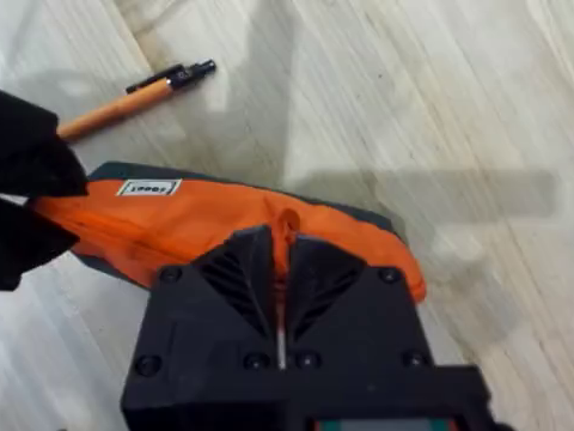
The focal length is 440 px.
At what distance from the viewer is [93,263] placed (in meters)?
0.29

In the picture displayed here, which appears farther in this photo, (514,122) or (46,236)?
(514,122)

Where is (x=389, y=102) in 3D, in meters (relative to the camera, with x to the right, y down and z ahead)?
(0.066, -0.073, 0.284)

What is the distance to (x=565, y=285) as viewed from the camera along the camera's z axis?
0.927ft

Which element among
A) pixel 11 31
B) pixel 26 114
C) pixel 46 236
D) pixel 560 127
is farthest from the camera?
pixel 11 31

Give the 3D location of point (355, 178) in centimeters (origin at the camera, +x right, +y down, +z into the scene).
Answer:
(4.5, -2.4, 29.0)

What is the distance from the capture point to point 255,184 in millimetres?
298

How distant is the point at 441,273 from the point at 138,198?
0.643 ft

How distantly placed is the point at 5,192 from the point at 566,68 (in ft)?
1.05

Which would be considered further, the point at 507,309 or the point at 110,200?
the point at 507,309

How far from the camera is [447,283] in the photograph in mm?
290

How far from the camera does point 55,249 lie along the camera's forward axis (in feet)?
0.74

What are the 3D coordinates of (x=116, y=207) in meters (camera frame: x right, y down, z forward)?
(-0.088, -0.004, 0.224)

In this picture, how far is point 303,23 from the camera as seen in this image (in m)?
0.28

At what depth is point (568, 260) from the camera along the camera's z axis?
28.1 centimetres

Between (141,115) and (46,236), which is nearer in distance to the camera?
(46,236)

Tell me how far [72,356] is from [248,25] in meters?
0.27

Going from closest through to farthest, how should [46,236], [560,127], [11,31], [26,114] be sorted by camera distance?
1. [26,114]
2. [46,236]
3. [560,127]
4. [11,31]

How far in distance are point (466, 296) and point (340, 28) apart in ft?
0.63

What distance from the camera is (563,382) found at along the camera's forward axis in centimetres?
28.8

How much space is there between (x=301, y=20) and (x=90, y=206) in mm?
177

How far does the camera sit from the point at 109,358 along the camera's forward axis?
0.32 m

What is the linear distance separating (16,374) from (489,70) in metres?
0.40
